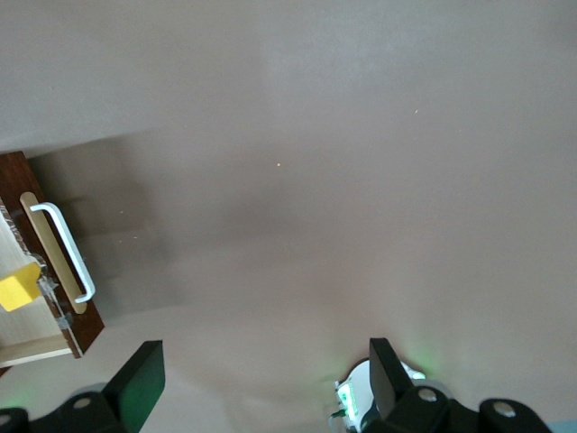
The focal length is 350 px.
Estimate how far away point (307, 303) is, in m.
0.71
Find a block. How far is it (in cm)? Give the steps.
Position in the image: (18, 290)
Edges: (13, 272), (28, 302)
Apparent size = sqrt((28 - 13)**2 + (302 - 272)**2) = 34 px
True size ~ 5.1 cm
Distance from the camera = focal length * true size / apparent size = 350 * 5.1 / 34 = 52.5 cm
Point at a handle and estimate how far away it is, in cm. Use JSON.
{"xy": [74, 252], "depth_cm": 53.2}
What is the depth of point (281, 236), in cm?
66.6
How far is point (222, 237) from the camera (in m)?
0.67
